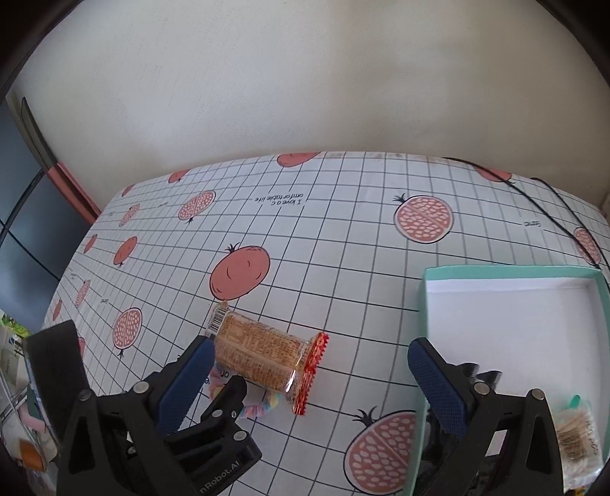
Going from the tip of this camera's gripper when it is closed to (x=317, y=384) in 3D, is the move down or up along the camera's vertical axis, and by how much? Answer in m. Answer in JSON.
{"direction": "down", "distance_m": 0.048}

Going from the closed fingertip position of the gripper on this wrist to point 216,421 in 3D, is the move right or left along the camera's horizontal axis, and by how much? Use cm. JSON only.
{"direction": "left", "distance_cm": 5.0}

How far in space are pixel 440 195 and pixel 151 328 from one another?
0.366 m

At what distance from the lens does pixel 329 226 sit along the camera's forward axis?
23.8 cm

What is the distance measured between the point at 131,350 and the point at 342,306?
9.97 inches

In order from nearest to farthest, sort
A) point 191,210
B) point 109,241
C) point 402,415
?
point 402,415 < point 191,210 < point 109,241

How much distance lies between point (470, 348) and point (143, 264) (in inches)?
16.13

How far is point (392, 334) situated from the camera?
16.5 centimetres

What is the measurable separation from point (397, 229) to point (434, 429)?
178 mm

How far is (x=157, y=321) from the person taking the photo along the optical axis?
0.227 m

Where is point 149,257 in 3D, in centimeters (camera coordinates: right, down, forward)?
(-24.3, -1.7, 29.7)

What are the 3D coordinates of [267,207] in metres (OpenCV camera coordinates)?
(-0.051, -0.076, 0.280)

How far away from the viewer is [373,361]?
0.158 m

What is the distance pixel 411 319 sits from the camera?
0.168m

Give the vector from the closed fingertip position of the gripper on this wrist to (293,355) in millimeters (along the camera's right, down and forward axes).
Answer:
(-11, 17, 11)

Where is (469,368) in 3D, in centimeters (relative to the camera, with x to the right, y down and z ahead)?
(9.7, 6.0, 10.9)

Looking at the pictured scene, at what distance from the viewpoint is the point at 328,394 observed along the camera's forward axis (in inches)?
6.01

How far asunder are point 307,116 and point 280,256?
0.280 meters

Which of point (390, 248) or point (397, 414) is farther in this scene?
point (390, 248)

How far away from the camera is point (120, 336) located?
230 mm

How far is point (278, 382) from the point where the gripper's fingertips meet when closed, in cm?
4.1

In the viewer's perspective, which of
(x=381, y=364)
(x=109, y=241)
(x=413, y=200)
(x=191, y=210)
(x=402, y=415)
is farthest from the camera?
(x=109, y=241)

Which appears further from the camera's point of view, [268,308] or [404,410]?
[268,308]

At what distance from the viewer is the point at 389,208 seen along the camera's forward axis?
0.234 m

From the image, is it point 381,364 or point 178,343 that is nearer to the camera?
point 381,364

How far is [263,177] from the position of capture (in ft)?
1.059

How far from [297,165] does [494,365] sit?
0.333 m
